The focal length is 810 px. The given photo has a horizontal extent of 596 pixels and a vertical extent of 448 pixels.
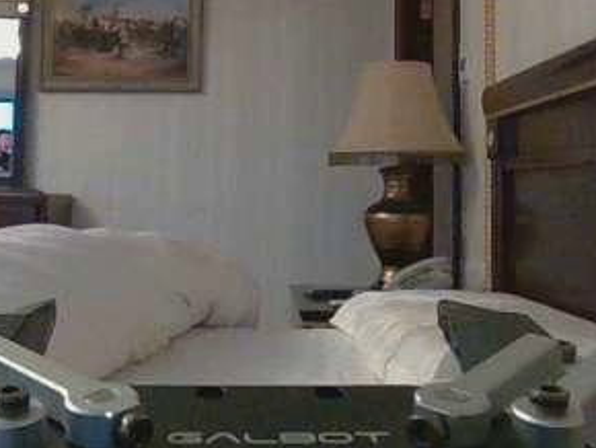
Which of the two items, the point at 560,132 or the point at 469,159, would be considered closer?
the point at 560,132

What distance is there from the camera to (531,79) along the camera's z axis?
1814 mm

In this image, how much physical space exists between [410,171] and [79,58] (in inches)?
76.43

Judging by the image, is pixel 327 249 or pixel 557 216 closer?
pixel 557 216

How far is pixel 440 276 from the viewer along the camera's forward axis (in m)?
2.270

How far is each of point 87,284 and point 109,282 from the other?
0.068m

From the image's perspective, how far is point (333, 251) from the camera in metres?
3.879

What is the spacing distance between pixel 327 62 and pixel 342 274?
1.009 meters

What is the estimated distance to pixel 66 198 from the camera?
12.305 ft

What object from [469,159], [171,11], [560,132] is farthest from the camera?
[171,11]

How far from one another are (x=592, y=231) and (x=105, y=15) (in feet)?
9.304

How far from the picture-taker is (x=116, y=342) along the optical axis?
136.7 cm

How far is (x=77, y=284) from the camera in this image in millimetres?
1257

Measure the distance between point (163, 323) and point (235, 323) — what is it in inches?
14.67

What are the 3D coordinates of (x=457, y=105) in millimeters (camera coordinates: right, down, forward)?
(527, -398, 2730)

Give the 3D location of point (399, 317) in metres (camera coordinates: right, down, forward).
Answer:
(0.188, 0.174, 1.582)

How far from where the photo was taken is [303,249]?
3871 mm

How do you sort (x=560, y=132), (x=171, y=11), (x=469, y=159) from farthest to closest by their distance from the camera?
1. (x=171, y=11)
2. (x=469, y=159)
3. (x=560, y=132)

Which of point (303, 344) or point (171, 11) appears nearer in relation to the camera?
point (303, 344)

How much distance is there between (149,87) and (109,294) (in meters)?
2.602

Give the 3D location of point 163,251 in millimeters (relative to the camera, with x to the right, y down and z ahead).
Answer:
(-256, 52, 1524)

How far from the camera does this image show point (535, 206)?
188.4 cm

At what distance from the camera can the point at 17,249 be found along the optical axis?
1184mm
